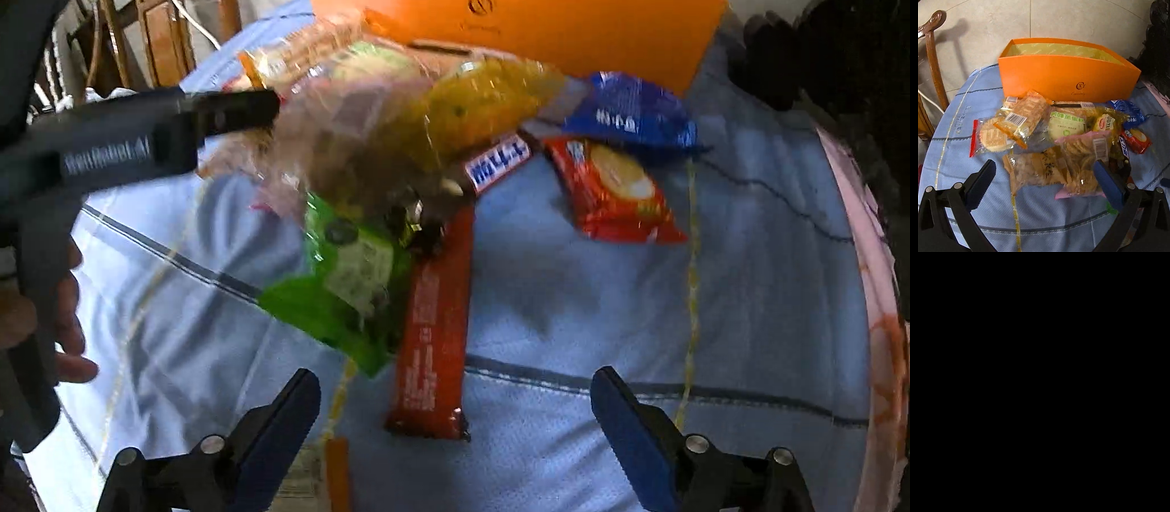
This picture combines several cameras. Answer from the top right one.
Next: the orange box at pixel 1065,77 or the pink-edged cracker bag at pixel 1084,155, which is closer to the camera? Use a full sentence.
Of the pink-edged cracker bag at pixel 1084,155 and the orange box at pixel 1065,77, the one nearer the lens is the pink-edged cracker bag.
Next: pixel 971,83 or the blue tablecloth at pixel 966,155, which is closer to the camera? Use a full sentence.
Of the blue tablecloth at pixel 966,155 and pixel 971,83, the one nearer the lens is the blue tablecloth at pixel 966,155.
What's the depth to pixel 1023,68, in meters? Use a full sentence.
Relative to the camera, pixel 1023,68 sits at a depth of 0.193 m.
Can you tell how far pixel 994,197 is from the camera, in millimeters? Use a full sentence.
Along the camera's viewing axis, pixel 994,197 is 143 mm out.
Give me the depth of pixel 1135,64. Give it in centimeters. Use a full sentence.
The camera sees pixel 1135,64 at a depth of 32.5 cm.
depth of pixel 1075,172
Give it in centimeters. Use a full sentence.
The depth of pixel 1075,172 is 13.8 cm.
